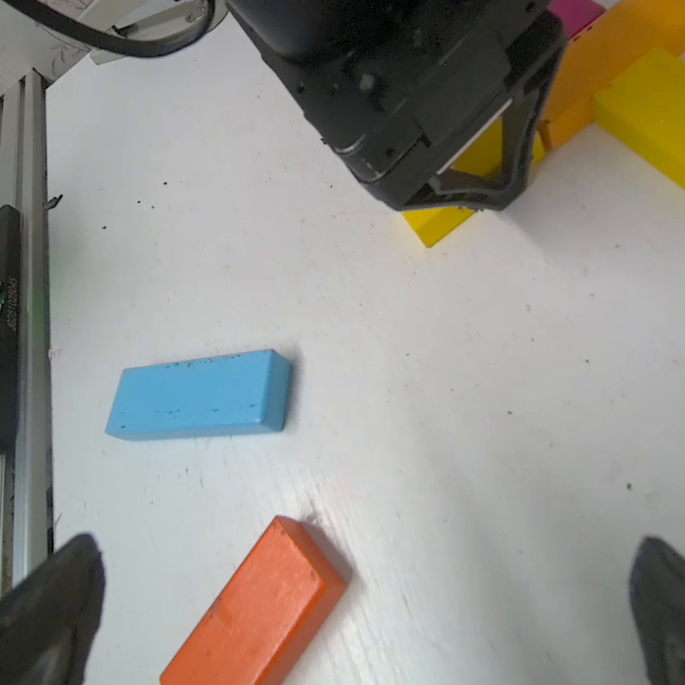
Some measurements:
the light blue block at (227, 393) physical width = 3 cm
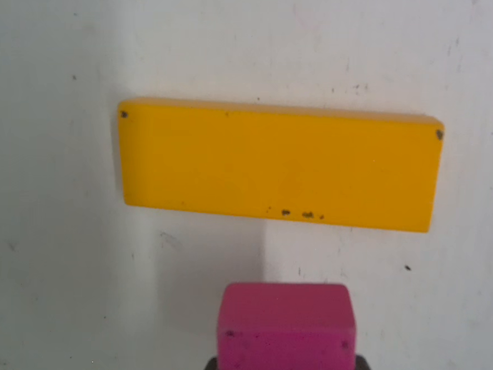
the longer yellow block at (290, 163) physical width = 3 cm
